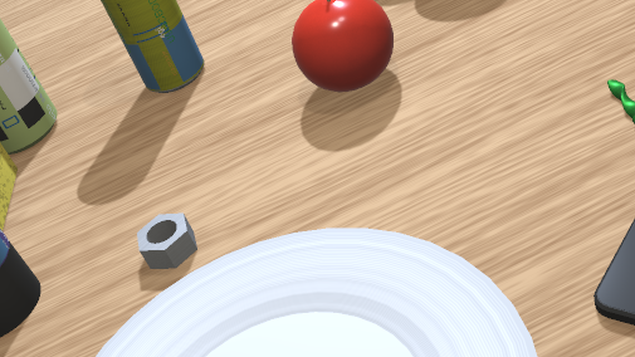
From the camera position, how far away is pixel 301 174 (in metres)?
0.562

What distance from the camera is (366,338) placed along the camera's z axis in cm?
43.4

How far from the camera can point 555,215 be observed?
18.28 inches

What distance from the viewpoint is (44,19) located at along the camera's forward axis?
0.903m

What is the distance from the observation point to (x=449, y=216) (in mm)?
489

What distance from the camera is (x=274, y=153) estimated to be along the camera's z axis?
1.930 ft

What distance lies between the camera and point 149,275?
0.531m

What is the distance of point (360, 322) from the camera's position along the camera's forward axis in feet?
1.454
